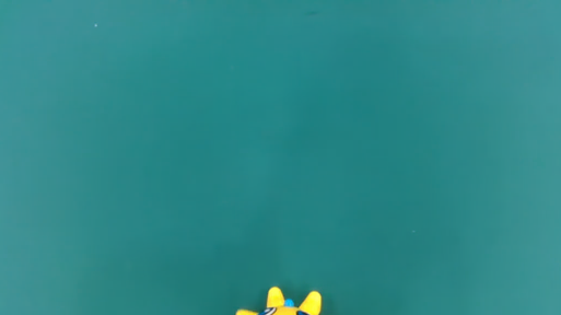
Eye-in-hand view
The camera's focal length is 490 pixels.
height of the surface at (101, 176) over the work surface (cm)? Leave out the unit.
0.0
